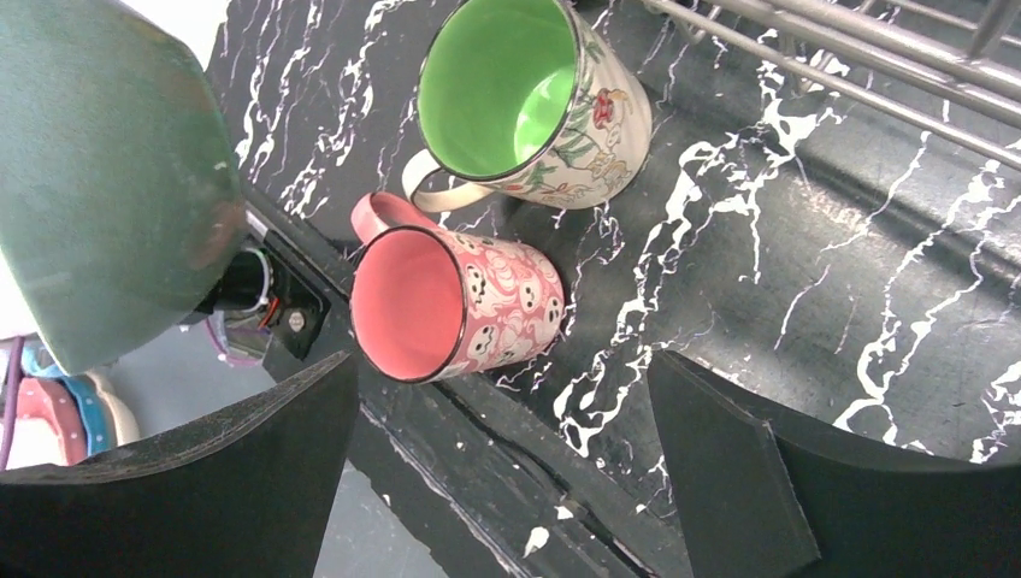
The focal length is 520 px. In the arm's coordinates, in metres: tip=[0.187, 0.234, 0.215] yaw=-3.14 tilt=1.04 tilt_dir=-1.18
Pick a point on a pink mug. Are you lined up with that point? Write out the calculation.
Pink mug: at (455, 294)
Spot straight below the gripper: (683, 337)
Offset right in the image: about -0.095 m
Offset up in the image: about 0.025 m
Image right, in the arm's axes = (cos(yaw), sin(yaw)) = (cos(-3.14), sin(-3.14)) = (-1.000, -0.002)
Image up, in the arm's axes = (-sin(yaw), cos(yaw)) = (0.002, -1.000)
Move = offset right * image right + offset up * image up = -0.095 * (-1.000, -0.002) + 0.025 * (0.002, -1.000) = (0.095, -0.025) m
Target = tip + move = (0.187, 0.234) + (0.095, -0.025) = (0.282, 0.209) m
Length of the move = sqrt(0.095^2 + (-0.025)^2) = 0.098 m
Lined up (within 0.02 m)? 0.098 >= 0.02, so no
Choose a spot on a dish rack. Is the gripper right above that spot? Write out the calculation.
Dish rack: at (958, 72)
Spot straight below the gripper: (683, 337)
Offset right in the image: about 0.110 m
Offset up in the image: about 0.076 m
Image right, in the arm's axes = (cos(yaw), sin(yaw)) = (cos(-3.14), sin(-3.14)) = (-1.000, -0.002)
Image up, in the arm's axes = (-sin(yaw), cos(yaw)) = (0.002, -1.000)
Move = offset right * image right + offset up * image up = 0.110 * (-1.000, -0.002) + 0.076 * (0.002, -1.000) = (-0.110, -0.076) m
Target = tip + move = (0.187, 0.234) + (-0.110, -0.076) = (0.077, 0.158) m
Length of the move = sqrt((-0.110)^2 + (-0.076)^2) = 0.134 m
Lined up (within 0.02 m)? 0.134 >= 0.02, so no
